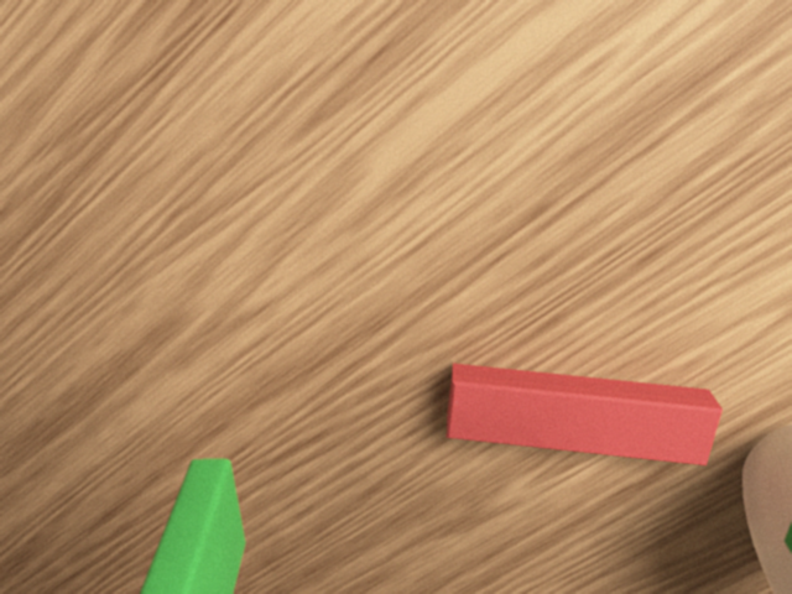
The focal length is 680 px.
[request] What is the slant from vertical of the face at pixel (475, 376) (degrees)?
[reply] 0
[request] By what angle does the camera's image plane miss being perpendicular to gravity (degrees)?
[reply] 22
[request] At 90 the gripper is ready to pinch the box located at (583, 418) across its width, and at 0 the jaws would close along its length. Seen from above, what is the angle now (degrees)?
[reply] 5
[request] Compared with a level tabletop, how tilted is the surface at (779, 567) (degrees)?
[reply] 88
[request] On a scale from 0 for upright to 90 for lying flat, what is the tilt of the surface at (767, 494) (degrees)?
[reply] 9
